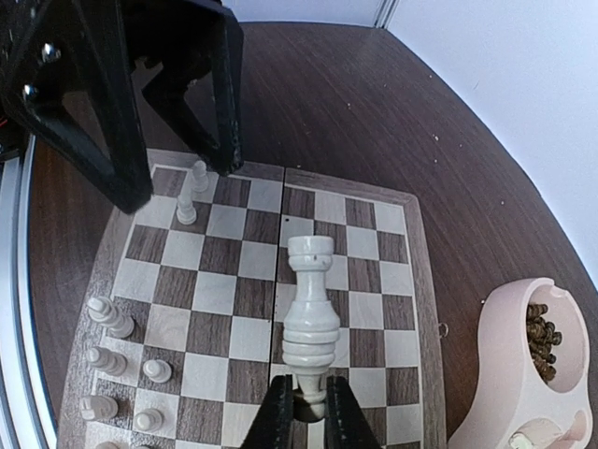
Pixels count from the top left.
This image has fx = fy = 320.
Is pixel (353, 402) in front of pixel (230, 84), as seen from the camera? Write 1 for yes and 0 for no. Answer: 1
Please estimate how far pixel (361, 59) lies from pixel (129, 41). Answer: approximately 490 mm
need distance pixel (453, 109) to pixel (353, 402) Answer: approximately 566 mm
